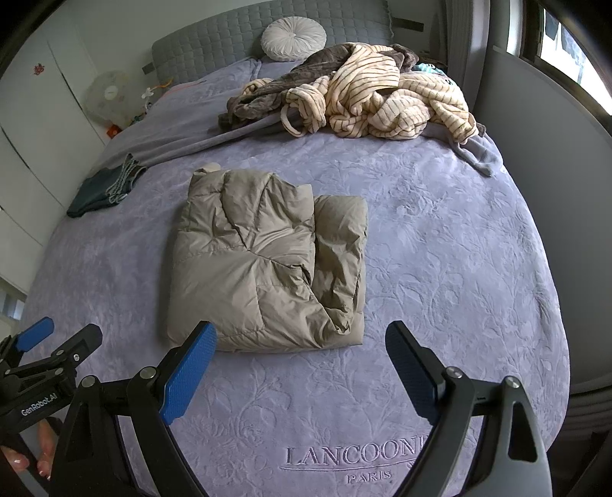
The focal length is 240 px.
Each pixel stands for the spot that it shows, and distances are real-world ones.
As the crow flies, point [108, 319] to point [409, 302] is 58.9 centimeters.
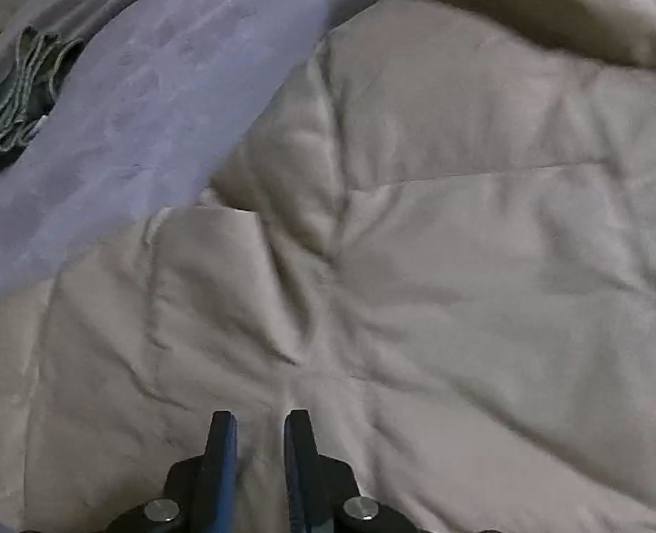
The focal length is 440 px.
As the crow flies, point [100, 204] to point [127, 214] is 4.0 centimeters.
